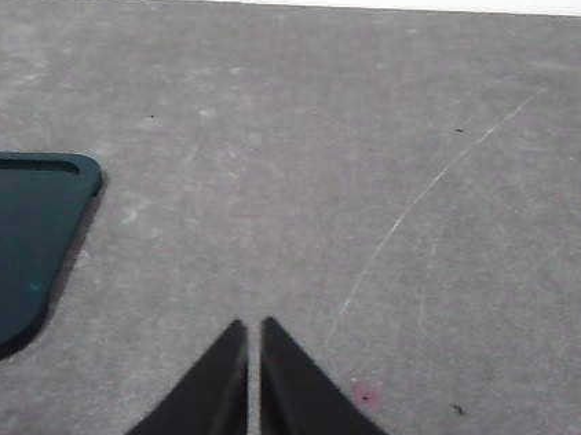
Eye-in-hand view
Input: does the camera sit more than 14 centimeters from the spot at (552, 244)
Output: yes
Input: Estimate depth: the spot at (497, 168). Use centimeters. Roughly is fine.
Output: around 42 centimeters
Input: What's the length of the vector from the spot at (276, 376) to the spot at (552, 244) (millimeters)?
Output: around 294 millimeters
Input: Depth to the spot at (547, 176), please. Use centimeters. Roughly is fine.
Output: around 41 centimeters
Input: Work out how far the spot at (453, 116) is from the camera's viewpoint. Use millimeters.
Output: around 478 millimeters
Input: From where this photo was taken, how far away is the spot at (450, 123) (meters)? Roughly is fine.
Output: around 0.47 meters
